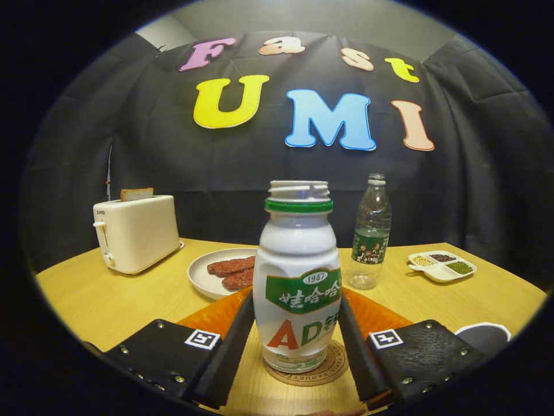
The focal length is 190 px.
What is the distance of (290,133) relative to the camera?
0.65 meters

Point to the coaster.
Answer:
[310, 370]

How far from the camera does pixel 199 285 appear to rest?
282 millimetres

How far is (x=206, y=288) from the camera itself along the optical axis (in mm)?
282

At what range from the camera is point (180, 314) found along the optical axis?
198 mm

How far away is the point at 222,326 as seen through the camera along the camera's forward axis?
83 millimetres

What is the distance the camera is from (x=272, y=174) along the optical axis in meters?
0.67

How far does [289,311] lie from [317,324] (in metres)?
0.02

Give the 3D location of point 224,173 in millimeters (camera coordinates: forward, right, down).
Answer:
(666, -195, -146)

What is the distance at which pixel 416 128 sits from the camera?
59.3 cm

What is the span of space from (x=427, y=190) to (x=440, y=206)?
115 millimetres

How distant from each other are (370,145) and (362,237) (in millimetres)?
525

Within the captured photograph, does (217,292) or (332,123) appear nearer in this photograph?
(217,292)

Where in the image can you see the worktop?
(115, 300)

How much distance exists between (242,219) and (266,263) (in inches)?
23.28

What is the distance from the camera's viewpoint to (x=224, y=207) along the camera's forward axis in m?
0.68

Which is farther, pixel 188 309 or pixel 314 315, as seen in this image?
pixel 188 309

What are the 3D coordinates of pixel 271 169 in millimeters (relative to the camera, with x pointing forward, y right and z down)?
(664, -22, -159)
